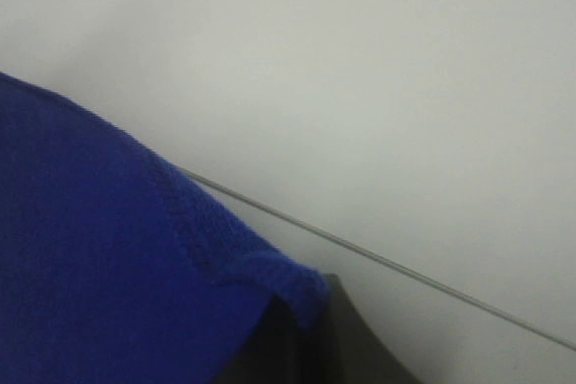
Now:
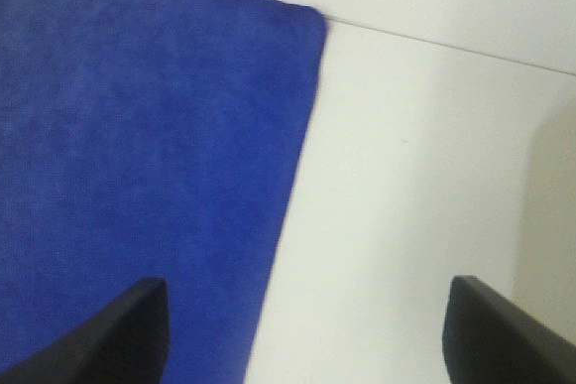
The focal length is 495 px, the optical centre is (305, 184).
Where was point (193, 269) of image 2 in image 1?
out of view
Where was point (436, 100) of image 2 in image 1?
out of view
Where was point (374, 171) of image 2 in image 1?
out of view
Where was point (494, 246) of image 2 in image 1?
out of view
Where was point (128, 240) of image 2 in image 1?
out of view
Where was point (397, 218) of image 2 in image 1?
out of view
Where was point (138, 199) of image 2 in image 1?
out of view
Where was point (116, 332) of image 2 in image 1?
on the gripper
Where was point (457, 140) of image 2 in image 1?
out of view
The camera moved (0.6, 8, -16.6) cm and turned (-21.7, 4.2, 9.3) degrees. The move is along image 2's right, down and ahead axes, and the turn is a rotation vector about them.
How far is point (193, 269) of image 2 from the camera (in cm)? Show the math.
In image 1: out of view, so can't triangulate
Estimated depth ≈ 39.2 cm
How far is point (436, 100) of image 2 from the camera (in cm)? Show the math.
In image 1: out of view, so can't triangulate
Estimated depth ≈ 40.6 cm
